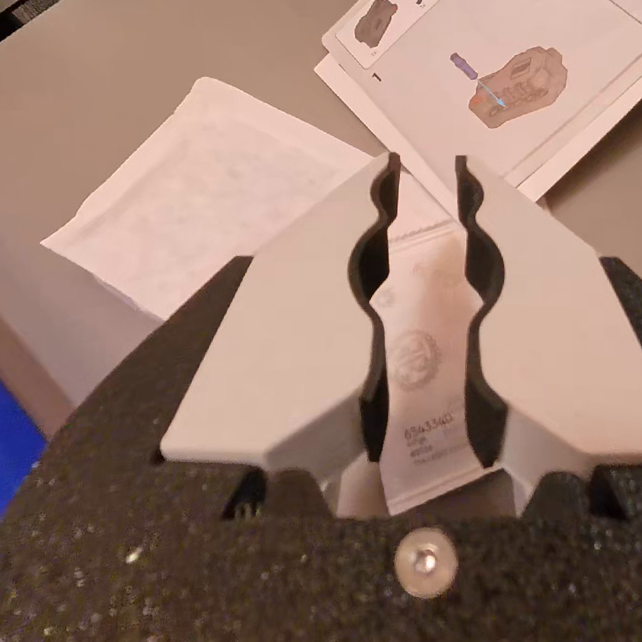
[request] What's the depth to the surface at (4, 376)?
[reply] 24.2 centimeters, roughly.
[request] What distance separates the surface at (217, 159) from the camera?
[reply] Close to 22.0 centimeters.
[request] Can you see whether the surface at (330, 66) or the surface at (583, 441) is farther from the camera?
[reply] I'd go with the surface at (330, 66).
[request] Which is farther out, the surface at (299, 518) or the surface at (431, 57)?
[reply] Probably the surface at (431, 57).
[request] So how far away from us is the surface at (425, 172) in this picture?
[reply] Roughly 20.1 centimeters.
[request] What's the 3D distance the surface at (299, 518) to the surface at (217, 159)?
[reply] ~18.5 centimeters
